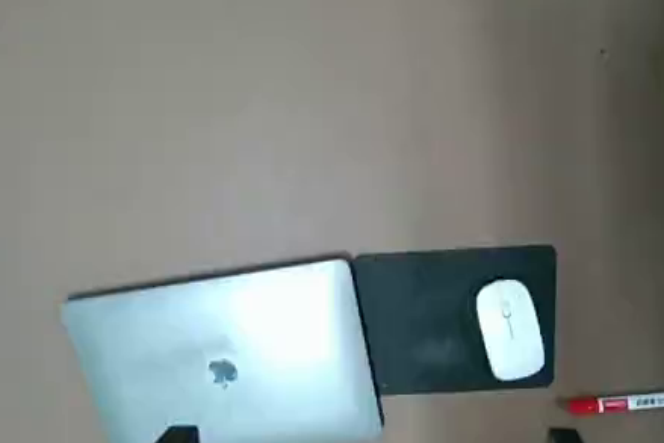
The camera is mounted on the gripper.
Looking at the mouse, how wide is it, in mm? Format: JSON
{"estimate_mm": 57}

